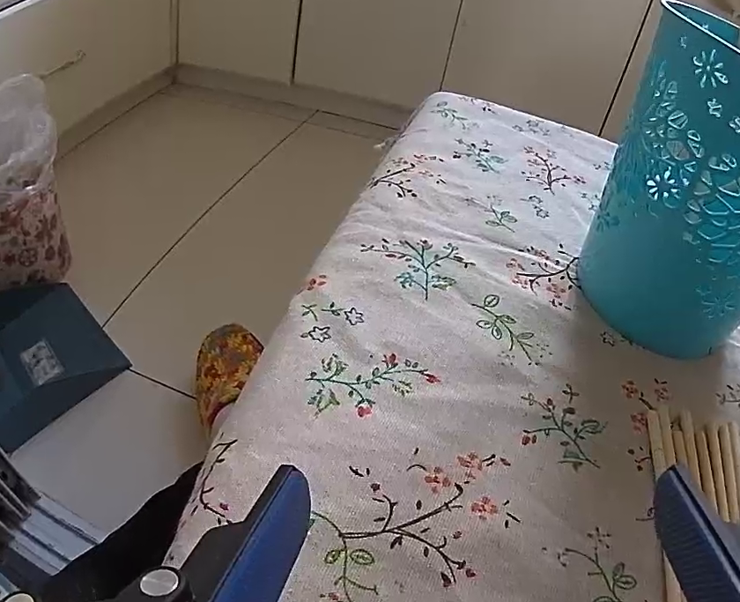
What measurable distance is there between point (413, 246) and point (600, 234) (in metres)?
0.099

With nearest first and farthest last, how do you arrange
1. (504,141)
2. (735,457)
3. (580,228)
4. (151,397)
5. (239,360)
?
(735,457) < (580,228) < (504,141) < (239,360) < (151,397)

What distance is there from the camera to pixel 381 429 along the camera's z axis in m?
0.207

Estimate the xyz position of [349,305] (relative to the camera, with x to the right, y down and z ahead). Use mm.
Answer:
(-10, 2, 253)

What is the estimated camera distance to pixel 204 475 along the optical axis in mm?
190

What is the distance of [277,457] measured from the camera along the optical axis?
19.2 centimetres

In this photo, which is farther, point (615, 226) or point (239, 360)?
point (239, 360)

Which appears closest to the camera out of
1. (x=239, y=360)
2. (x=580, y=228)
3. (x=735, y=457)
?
(x=735, y=457)

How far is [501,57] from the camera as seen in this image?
1068 millimetres

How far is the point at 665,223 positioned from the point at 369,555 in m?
0.185

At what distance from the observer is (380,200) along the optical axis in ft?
1.036

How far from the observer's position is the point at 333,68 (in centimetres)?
122.5

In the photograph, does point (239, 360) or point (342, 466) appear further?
point (239, 360)

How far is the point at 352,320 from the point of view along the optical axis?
9.68 inches

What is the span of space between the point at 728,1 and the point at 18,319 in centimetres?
133.5

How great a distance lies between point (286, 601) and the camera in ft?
0.502

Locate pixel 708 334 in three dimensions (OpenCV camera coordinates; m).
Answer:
(0.172, 0.016, 0.239)

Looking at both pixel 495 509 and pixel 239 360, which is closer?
pixel 495 509

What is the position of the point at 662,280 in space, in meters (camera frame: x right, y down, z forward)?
(0.136, -0.011, 0.229)

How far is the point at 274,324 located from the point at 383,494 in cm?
66.7

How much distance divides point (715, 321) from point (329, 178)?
97.2 cm

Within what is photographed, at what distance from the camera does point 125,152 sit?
45.17 inches

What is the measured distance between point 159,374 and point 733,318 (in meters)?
0.719
